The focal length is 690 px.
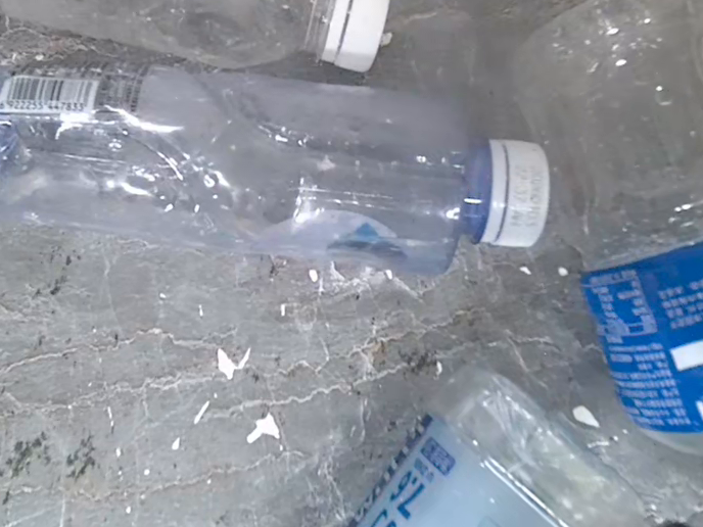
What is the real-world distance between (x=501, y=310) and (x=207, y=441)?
11.2 centimetres

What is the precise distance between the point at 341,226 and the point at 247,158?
0.112 ft

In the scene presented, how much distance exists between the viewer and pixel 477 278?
0.837 feet

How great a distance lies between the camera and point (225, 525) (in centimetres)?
24.5

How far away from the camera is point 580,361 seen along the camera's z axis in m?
0.26

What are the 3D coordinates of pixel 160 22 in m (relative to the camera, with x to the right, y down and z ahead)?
(-0.065, -0.076, 0.219)

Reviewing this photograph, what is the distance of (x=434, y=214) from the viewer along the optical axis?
0.21m

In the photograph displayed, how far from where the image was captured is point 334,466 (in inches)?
9.77

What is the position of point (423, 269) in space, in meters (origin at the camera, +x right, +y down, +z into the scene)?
(0.021, 0.000, 0.220)

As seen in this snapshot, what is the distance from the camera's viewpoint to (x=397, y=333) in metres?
0.25

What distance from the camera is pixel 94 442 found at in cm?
24.4

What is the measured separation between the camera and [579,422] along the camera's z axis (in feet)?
0.83

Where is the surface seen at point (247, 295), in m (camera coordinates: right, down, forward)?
(-0.039, 0.009, 0.250)

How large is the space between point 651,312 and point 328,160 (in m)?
0.10

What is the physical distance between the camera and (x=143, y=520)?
0.800 feet
